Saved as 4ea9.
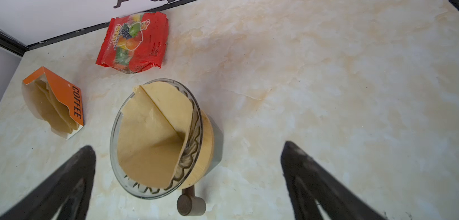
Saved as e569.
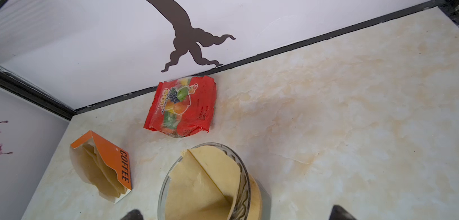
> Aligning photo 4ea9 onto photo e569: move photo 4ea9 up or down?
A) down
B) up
A
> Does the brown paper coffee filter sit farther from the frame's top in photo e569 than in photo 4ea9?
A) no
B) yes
B
